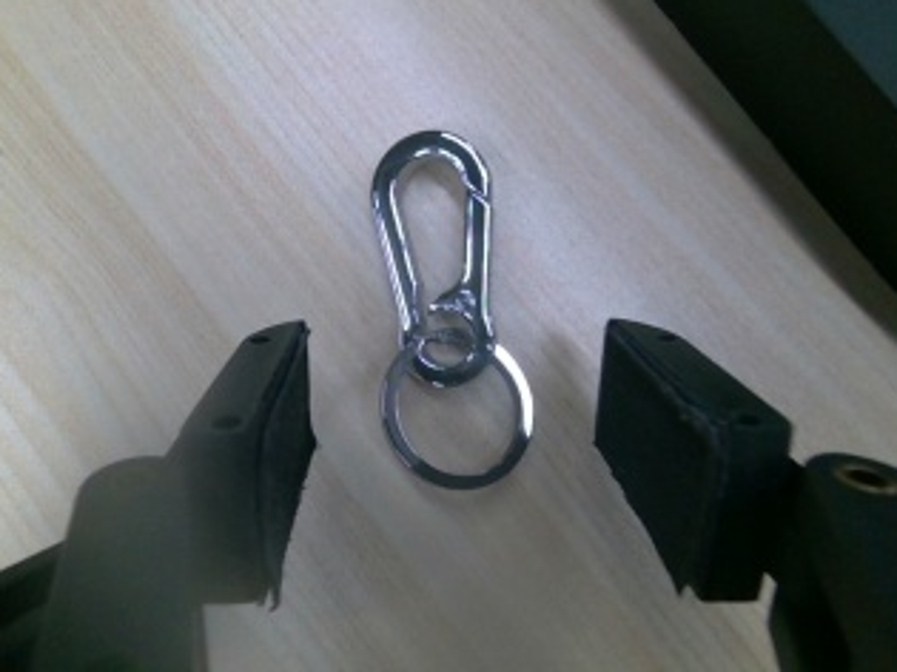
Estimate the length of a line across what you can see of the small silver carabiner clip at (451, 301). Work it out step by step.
Physical span ≈ 7.1 cm
Edges: (442, 131), (461, 489)
Span in the image = √((461 - 442)² + (489 - 131)²) = 359 px
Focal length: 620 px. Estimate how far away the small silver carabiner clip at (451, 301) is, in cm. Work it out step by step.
Depth = focal length × physical span / span in the image = 620 × 7.1 / 359 = 12.3 cm
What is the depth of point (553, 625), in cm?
12.0
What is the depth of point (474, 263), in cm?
12.3
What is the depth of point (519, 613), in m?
0.12
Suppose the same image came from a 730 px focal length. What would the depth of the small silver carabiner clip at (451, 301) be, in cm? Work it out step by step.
Depth = focal length × physical span / span in the image = 730 × 7.1 / 359 = 14.4 cm
